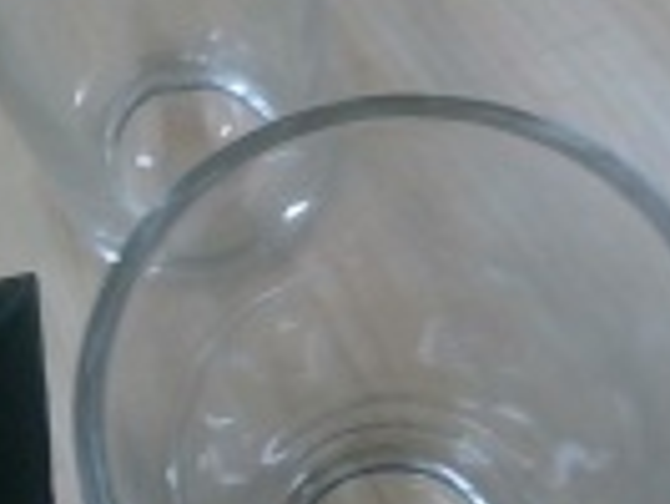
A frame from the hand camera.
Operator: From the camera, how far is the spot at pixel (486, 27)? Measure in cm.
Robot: 25.2
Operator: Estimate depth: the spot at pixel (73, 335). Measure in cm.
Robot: 22.2
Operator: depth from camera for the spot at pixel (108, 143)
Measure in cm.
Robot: 17.5
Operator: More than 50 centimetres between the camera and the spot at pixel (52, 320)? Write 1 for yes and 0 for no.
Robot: 0
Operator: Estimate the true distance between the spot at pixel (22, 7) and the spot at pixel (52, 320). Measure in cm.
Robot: 9.5
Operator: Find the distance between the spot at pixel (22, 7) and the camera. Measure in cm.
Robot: 14.2
